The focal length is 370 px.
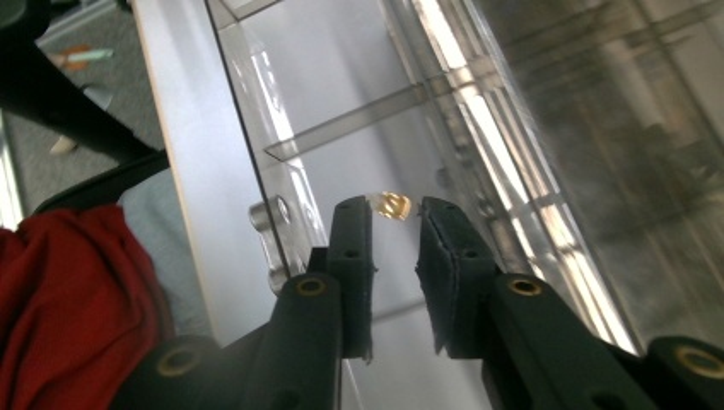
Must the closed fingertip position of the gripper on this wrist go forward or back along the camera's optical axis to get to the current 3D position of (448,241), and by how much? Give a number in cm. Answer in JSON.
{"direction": "back", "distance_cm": 3.3}

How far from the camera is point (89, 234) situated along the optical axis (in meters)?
0.351

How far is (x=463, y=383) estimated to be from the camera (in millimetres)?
195

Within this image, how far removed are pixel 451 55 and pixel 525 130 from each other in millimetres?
62

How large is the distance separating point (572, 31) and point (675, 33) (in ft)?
0.156

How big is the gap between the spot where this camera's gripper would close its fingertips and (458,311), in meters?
0.042

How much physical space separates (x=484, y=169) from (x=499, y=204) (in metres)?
0.021

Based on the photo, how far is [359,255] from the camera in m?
0.076

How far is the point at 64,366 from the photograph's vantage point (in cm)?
27.5

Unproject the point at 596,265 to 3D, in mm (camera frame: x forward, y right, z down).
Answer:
(188, 120, 31)

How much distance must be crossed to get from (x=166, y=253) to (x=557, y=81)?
1.107ft

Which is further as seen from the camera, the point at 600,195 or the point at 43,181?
the point at 43,181

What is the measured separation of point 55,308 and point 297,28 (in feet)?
0.935

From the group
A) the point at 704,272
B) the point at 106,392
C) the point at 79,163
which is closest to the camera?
the point at 704,272

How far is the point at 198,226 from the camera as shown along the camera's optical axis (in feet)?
0.761

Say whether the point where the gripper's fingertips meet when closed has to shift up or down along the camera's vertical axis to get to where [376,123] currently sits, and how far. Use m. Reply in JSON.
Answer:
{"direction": "up", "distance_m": 0.055}

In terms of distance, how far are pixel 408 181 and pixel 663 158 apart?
0.427ft

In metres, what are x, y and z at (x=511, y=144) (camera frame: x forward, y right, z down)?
(0.204, 0.082, -0.033)

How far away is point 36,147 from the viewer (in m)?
1.062

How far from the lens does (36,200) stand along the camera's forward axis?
1035 millimetres

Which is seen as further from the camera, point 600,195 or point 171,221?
point 171,221

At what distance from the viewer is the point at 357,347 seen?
0.075 metres

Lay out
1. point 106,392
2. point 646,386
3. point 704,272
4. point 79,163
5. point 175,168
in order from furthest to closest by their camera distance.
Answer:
point 79,163 > point 106,392 > point 175,168 > point 704,272 > point 646,386

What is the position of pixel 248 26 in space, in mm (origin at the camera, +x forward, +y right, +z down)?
(243, -74, -117)

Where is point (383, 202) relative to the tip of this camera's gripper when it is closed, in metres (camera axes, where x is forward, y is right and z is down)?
(0.030, 0.000, -0.007)

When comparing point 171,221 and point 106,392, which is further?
point 171,221

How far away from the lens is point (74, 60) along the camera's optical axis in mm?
1070
